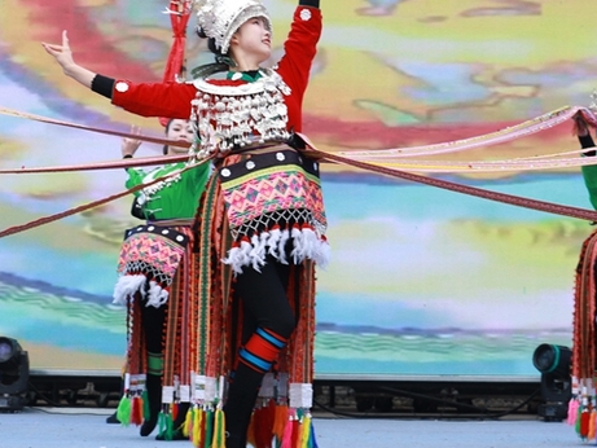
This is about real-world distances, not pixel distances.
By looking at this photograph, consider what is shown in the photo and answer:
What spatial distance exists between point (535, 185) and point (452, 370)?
1.18m

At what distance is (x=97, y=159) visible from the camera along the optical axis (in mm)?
9680

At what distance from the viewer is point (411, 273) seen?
9.50 meters

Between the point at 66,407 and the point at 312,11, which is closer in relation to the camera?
the point at 312,11

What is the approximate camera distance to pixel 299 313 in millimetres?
4930

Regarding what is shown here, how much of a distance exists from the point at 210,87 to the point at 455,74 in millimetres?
4960

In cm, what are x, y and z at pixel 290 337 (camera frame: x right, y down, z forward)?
(-2, 34, 490)

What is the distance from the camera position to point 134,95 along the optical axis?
15.7ft

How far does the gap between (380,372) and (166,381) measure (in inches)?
104

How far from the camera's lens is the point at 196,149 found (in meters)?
4.93

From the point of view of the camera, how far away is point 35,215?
32.1ft

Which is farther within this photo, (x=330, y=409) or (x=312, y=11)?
(x=330, y=409)

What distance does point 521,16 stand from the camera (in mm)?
9615

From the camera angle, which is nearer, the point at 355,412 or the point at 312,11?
the point at 312,11

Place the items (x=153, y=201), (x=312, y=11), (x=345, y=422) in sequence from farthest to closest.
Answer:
(x=345, y=422) → (x=153, y=201) → (x=312, y=11)

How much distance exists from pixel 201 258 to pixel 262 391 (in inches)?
17.5

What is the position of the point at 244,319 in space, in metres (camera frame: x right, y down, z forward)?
(-0.16, 0.28, 4.92)

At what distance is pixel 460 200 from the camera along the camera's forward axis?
31.4 ft

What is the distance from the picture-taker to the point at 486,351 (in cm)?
949

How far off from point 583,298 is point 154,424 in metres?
2.02

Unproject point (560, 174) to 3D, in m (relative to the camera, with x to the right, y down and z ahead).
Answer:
(1.51, -0.29, 9.57)

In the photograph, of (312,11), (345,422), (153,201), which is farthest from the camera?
(345,422)

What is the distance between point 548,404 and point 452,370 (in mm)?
576
